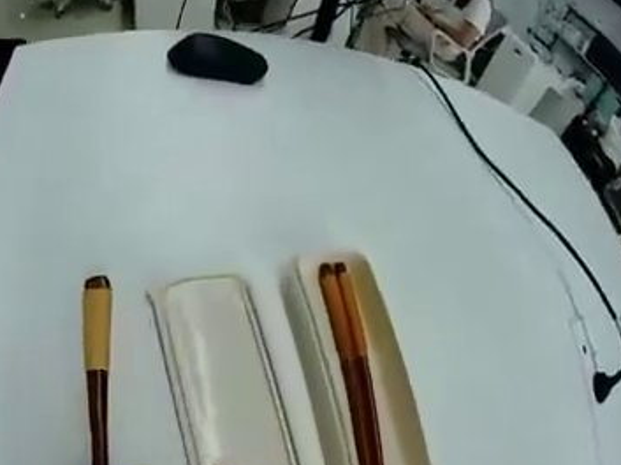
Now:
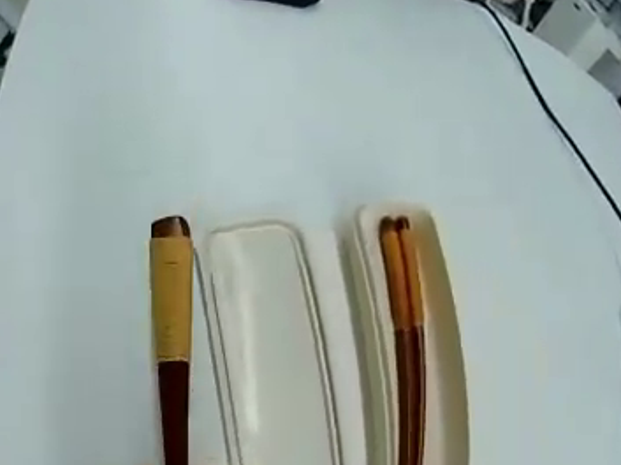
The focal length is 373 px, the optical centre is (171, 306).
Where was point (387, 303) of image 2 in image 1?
[331, 337]
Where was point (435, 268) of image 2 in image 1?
[372, 301]
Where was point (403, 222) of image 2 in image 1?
[341, 267]
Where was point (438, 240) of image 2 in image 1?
[375, 280]
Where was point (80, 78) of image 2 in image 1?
[48, 149]
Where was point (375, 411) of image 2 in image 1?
[330, 434]
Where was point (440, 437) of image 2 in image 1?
[398, 452]
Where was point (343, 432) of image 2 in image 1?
[302, 456]
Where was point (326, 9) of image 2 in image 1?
[271, 86]
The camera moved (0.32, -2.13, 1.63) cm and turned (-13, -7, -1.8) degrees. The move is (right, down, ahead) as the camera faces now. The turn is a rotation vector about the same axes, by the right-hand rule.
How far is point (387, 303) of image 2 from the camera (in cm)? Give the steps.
In image 1: (331, 337)
Lens distortion: too large to triangulate
Depth ≈ 16.4 cm
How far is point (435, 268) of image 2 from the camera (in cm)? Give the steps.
In image 1: (372, 301)
Lens distortion: too large to triangulate
Depth ≈ 15.9 cm
